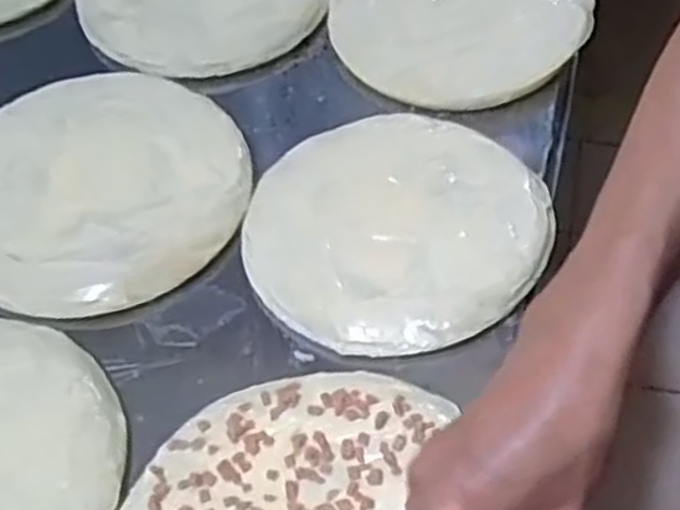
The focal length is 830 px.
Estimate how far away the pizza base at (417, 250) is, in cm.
55.0
